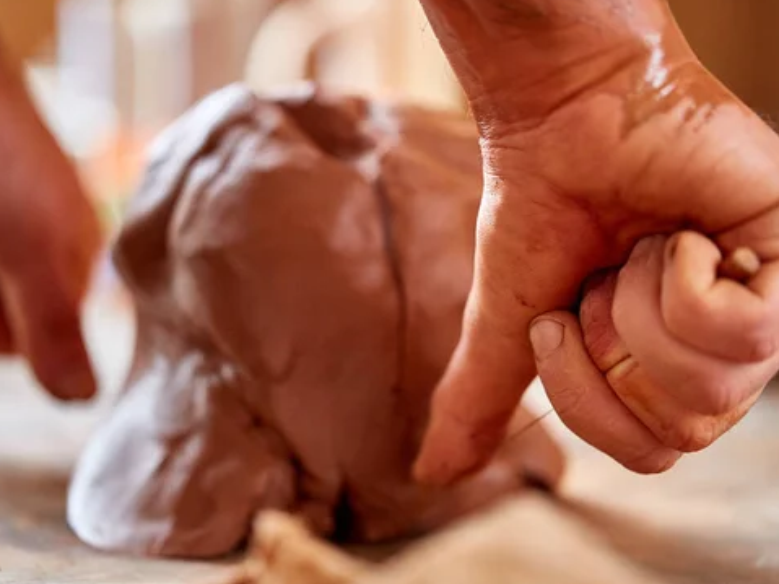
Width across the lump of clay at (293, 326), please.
My estimate is 0.190m.

